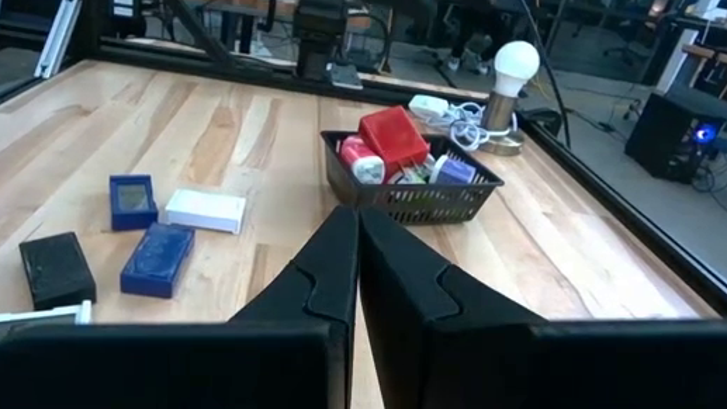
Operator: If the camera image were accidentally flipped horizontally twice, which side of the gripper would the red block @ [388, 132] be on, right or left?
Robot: Right
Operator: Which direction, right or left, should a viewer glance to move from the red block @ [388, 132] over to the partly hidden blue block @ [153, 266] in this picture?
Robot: Left
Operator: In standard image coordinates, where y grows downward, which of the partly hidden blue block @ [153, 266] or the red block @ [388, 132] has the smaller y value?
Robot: The red block
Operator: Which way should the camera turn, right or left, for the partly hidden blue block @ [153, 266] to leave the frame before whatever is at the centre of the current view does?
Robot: Right
